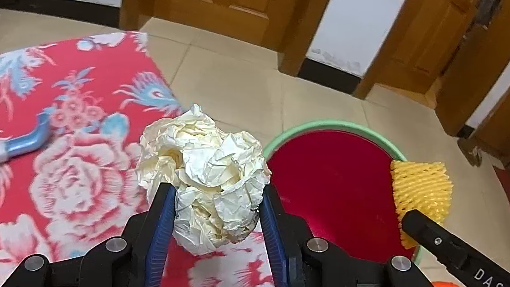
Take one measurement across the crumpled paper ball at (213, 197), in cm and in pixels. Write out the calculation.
Physical size ≈ 6.2 cm
Edges: (179, 116), (233, 243)
Size in the image = √((233 − 179)² + (243 − 116)²) = 138 px
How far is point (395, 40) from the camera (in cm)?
119.0
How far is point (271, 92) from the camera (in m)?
1.31
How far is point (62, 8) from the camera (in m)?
1.36
